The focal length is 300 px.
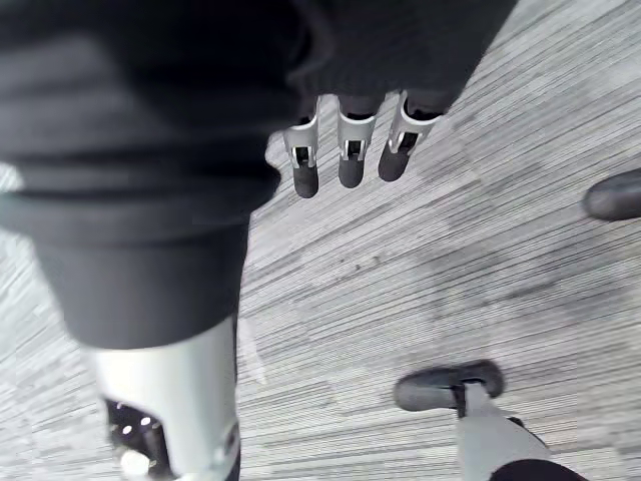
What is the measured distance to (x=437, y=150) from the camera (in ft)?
1.636

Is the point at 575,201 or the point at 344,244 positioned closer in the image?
the point at 575,201

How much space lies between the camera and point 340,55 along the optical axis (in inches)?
2.47

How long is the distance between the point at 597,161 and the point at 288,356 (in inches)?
24.62

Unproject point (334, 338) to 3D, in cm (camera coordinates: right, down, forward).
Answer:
(4.5, 17.8, 61.2)

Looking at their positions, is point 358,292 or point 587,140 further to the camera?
point 358,292

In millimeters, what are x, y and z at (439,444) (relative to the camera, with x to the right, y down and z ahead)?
(226, 344, 532)

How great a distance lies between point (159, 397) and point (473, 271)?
509mm

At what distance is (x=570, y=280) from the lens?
0.433 metres

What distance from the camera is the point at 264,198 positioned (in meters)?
0.064

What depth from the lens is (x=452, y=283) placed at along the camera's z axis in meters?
0.503

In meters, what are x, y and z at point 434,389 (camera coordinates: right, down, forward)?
(0.209, 0.237, 0.513)

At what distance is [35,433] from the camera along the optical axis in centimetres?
131.9

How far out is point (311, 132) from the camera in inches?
5.55

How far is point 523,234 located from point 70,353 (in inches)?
55.52

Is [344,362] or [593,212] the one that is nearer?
[593,212]

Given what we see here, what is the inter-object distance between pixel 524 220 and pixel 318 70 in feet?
1.645

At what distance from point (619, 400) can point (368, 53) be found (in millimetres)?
610

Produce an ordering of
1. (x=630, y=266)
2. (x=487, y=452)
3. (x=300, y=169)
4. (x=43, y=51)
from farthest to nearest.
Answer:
(x=630, y=266)
(x=487, y=452)
(x=300, y=169)
(x=43, y=51)

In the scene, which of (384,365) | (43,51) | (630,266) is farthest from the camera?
(384,365)

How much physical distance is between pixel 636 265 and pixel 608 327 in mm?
93

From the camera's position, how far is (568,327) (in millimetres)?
438

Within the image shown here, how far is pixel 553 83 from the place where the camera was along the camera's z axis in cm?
42.5
